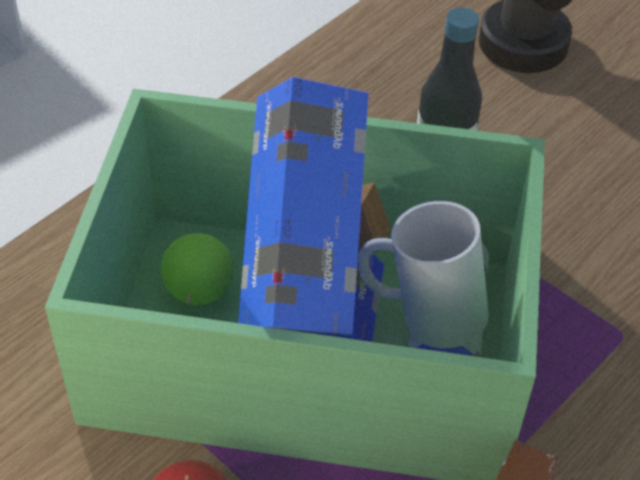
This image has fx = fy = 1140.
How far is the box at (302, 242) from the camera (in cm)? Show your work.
Real span ~ 19.7 cm
Endpoints: (295, 331), (315, 82)
Apparent span = sqrt((315 - 295)**2 + (331 - 82)**2) = 250 px
Depth = focal length * real span / apparent span = 1140 * 19.7 / 250 = 89.8 cm
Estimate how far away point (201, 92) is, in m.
2.394
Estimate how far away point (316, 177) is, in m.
0.892
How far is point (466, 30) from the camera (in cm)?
103.3
